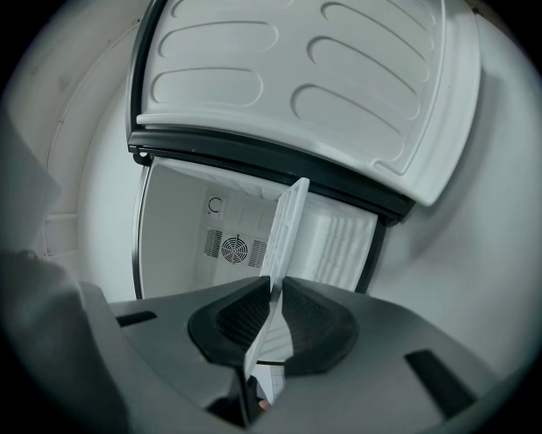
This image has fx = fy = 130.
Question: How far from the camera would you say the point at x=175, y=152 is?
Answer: 13.1 centimeters.

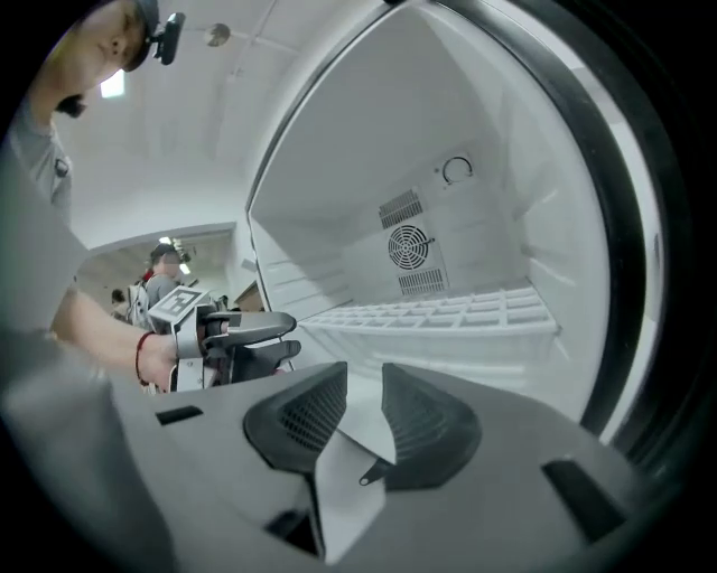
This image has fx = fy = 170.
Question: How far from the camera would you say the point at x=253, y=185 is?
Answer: 23.4 centimeters.

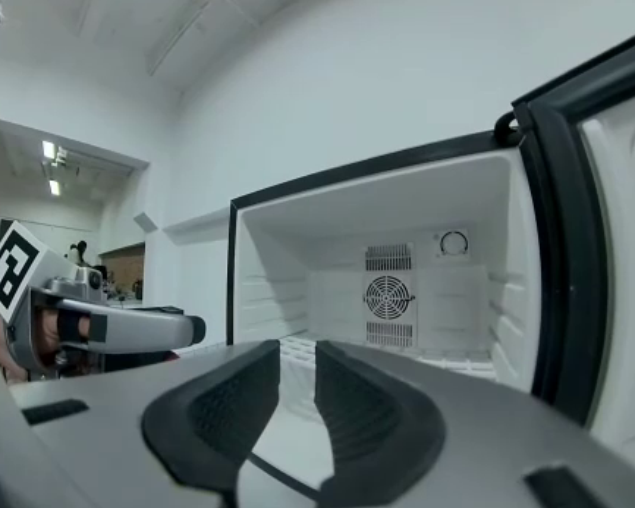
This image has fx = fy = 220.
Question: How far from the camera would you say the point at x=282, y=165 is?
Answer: 105.1 centimeters.

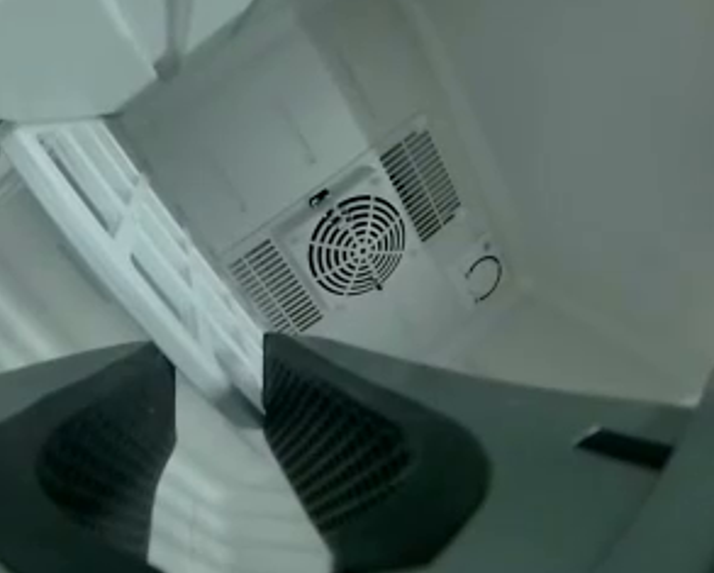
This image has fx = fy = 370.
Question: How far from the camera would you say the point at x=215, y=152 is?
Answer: 21.9 centimeters.

